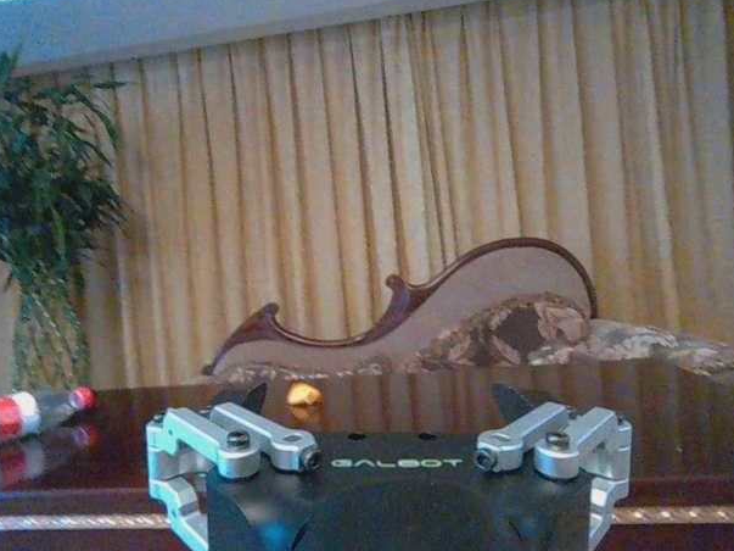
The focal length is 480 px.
> Is the camera more than 6ft away from the spot at (427, 183)?
A. No
B. Yes
B
> How far from the camera would you say the spot at (446, 143) is?
A. 8.4ft
B. 3.9ft
A
> How far does the spot at (491, 9) lie from the point of view of this shot?
A. 1.0ft
B. 2.0ft
C. 8.3ft
D. 4.1ft
C
> Tell me how far into the scene the spot at (466, 222) sits, measured from the camera.
A. 8.4ft
B. 14.9ft
C. 4.8ft
D. 2.7ft
A
> How far from the camera would you say the spot at (60, 255) is?
A. 12.2ft
B. 1.9ft
C. 3.5ft
D. 6.5ft
D
